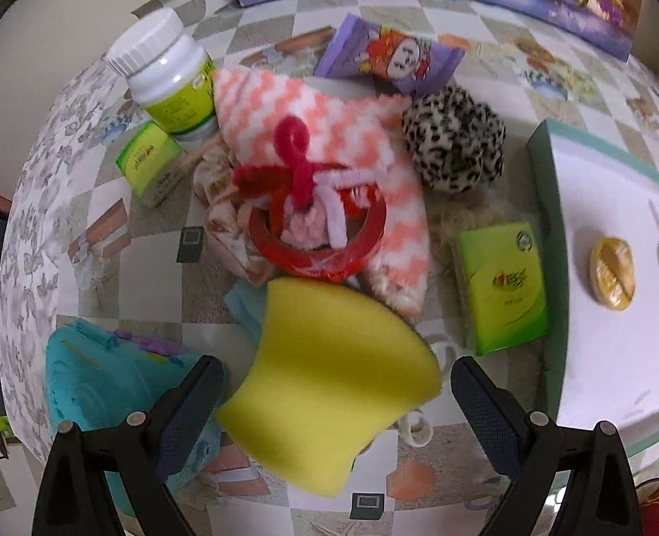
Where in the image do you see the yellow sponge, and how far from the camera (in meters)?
(337,387), 0.100 meters

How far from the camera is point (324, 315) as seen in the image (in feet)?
0.339

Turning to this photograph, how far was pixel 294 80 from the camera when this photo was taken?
129mm

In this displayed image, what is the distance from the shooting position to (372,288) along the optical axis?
0.397 feet

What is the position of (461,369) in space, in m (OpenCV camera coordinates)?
(0.051, 0.039, 0.097)

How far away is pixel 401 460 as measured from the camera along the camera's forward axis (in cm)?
13.1

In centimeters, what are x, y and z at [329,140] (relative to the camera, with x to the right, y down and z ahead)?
(0.0, -6.1, 12.7)

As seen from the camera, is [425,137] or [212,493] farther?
[212,493]

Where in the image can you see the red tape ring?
[318,243]

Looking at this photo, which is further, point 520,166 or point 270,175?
point 520,166

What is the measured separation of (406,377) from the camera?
9.8 cm

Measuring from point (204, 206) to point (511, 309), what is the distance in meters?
0.190

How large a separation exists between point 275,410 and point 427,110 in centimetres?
15.1

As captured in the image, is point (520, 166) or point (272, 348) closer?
point (272, 348)

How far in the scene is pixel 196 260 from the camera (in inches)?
6.58

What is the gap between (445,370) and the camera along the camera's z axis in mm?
138

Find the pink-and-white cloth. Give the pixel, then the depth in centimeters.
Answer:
(318, 114), 13.0 centimeters

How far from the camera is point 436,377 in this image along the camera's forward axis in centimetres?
10.0

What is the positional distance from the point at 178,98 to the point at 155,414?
0.173 metres

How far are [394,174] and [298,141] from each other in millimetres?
51
